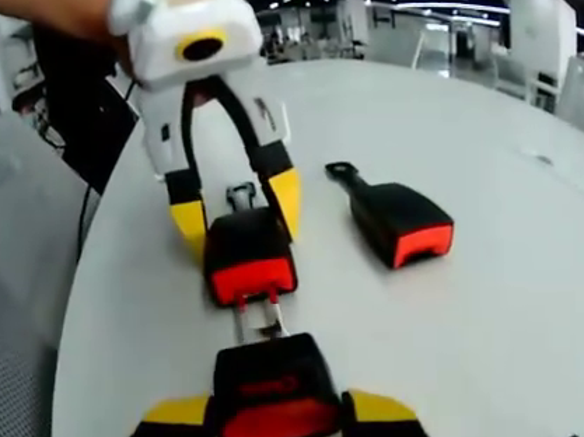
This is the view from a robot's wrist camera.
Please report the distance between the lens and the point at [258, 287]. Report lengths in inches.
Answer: 6.3 inches
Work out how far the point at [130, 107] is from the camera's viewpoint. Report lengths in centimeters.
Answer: 95.5 centimeters
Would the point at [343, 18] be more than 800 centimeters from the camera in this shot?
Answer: no
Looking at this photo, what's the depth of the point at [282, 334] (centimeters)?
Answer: 14.9 centimeters
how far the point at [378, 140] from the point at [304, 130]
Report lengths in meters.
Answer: 0.108 meters
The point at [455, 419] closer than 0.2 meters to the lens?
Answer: yes
